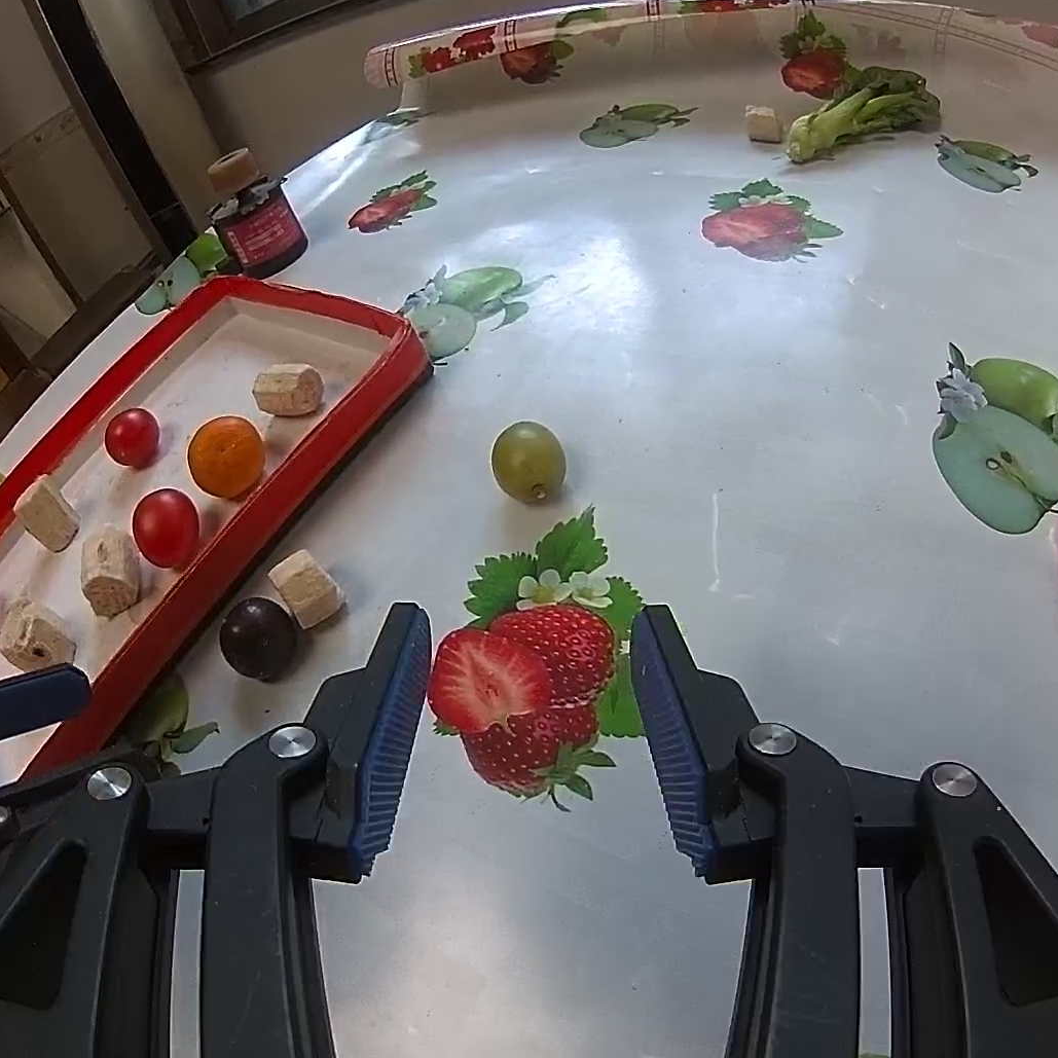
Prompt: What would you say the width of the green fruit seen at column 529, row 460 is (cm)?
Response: 2.6 centimetres.

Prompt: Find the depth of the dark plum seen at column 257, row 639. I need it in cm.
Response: 19.1 centimetres.

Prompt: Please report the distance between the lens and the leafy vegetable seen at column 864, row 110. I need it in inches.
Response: 13.3 inches.

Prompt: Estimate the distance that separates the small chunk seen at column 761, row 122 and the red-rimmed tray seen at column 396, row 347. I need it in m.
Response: 0.299 metres.

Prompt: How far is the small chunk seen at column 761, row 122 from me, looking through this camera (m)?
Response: 0.364 metres.

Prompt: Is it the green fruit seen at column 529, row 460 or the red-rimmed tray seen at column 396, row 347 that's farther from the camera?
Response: The red-rimmed tray.

